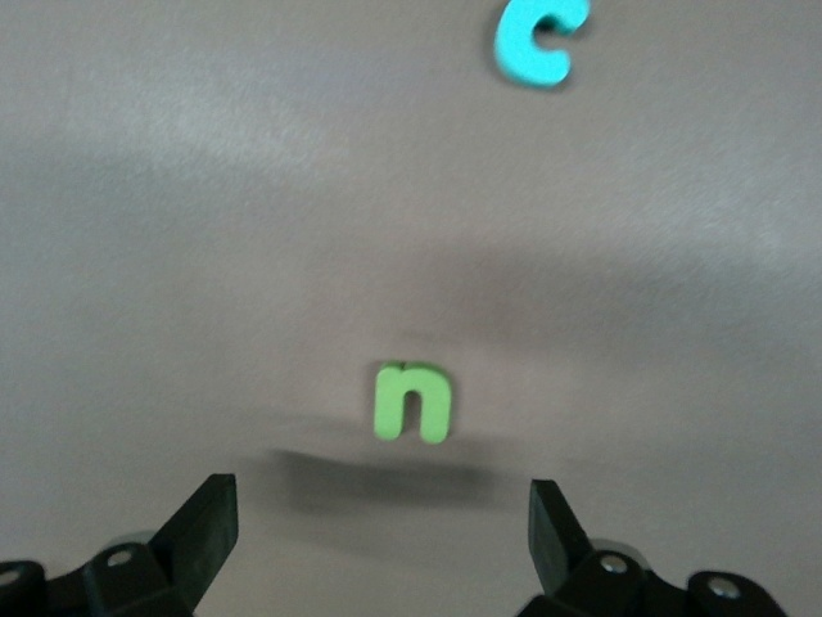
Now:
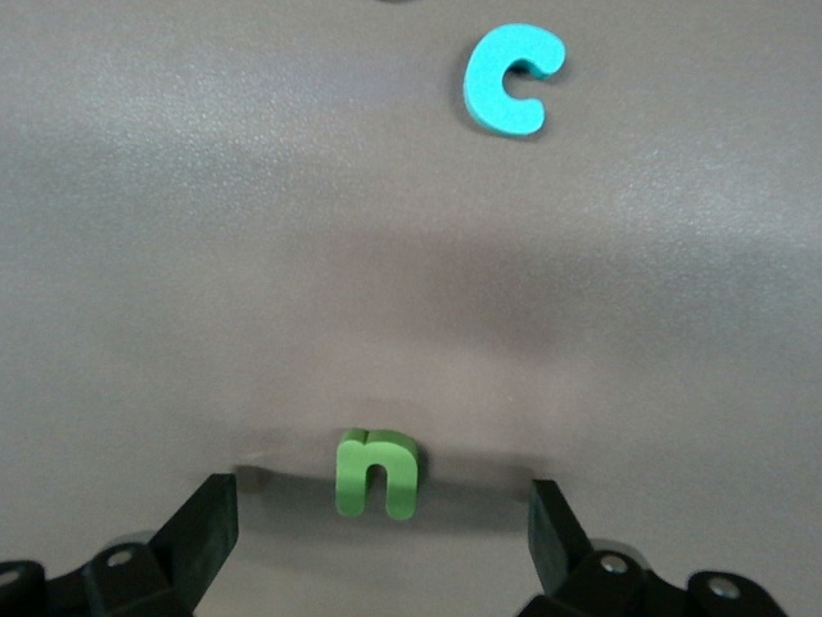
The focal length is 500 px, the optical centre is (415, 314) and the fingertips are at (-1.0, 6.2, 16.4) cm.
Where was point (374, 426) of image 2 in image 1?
[410, 358]
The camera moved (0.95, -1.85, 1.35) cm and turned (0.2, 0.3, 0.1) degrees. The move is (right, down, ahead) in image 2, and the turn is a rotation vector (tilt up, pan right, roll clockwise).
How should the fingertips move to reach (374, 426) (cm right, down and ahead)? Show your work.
Same point in image 1: (410, 358)
Lens distortion: small
With the camera's turn undone = (410, 358) rotated by (-0.2, -0.3, -0.1) degrees = (407, 360)
Parallax in y = 360 - 426 = -66 px
Pixels from centre = 360 - 314 = 46 px
Depth = (focal length * move down - pixels from centre * move ahead) / parallax = (500 * (-1.85) - 46 * 1.35) / (-66) = (-925 - 62.1) / (-66) = -987.1 / (-66) = 15.0 cm
Right of the camera = (x - centre x) * depth / focal length = (374 - 415) * 15.0 / 500 = -1.2 cm
Down from the camera = (y - centre y) * depth / focal length = (426 - 314) * 15.0 / 500 = 3.4 cm
Offset = (right, down, depth) - fingertips = (-1.2, 3.4, 15.0) - (-1.0, 6.2, 16.4) = (-0.2, -2.8, -1.4) cm
Between the fingers? no
